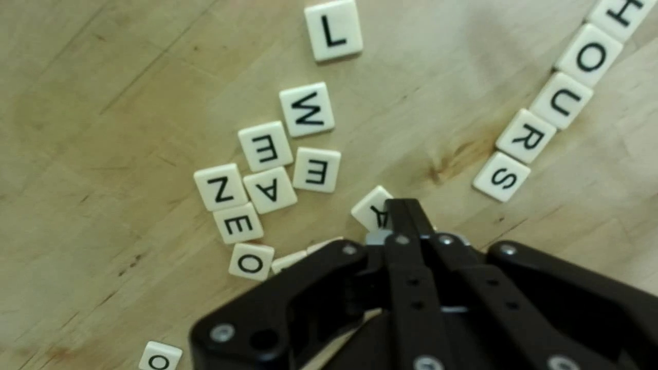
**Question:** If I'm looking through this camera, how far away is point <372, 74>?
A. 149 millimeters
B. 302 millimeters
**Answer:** A

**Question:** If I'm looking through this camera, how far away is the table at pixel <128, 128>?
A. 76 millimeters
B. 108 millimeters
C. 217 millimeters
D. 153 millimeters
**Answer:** D

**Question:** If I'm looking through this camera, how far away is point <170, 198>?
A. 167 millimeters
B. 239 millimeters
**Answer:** A

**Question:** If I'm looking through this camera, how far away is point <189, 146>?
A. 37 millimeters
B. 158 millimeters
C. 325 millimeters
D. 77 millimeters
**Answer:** B

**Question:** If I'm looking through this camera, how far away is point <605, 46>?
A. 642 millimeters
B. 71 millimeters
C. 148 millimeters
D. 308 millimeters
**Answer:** C

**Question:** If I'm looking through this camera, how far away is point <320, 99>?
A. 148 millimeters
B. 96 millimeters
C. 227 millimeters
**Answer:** A

